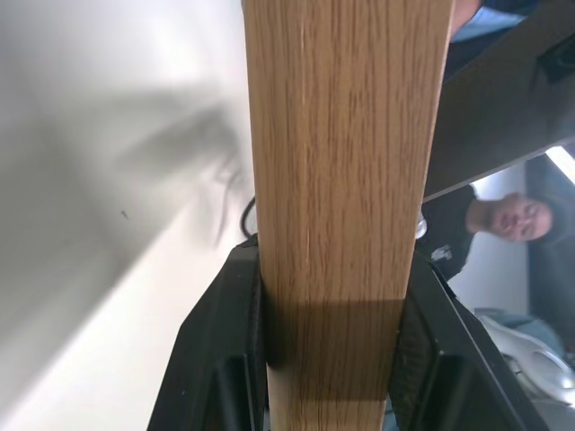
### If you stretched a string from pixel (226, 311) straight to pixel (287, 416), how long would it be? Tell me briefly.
Roughly 3.7 centimetres.

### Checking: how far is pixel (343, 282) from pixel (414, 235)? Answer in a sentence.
I'd say 1.5 centimetres.

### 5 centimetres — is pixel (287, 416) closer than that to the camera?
No

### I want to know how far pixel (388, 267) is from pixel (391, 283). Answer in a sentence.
The distance is about 0.4 centimetres.

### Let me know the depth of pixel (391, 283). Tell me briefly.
6.6 centimetres or so.

